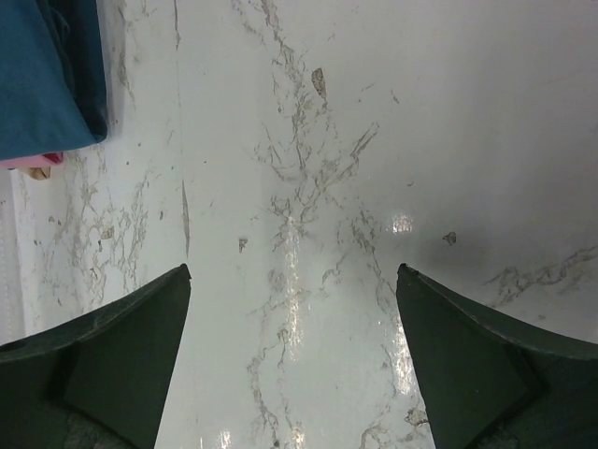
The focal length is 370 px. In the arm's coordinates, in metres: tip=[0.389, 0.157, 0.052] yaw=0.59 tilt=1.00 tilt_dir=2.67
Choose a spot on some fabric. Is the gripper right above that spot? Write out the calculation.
Fabric: pixel (52, 84)
Spot straight below the gripper: (339, 265)
Offset right in the picture ~ -0.201 m
Offset up in the picture ~ 0.117 m
Picture right, in the arm's axes = (cos(yaw), sin(yaw)) = (cos(0.59), sin(0.59)) = (0.831, 0.556)
Picture up, in the arm's axes = (-sin(yaw), cos(yaw)) = (-0.556, 0.831)
Move = offset right * picture right + offset up * picture up = -0.201 * (0.831, 0.556) + 0.117 * (-0.556, 0.831) = (-0.232, -0.015) m
New position = tip + move = (0.389, 0.157) + (-0.232, -0.015) = (0.157, 0.142) m
Distance to move = sqrt((-0.232)**2 + (-0.015)**2) = 0.232 m
Lined up (within 0.02 m)? 0.232 >= 0.02, so no
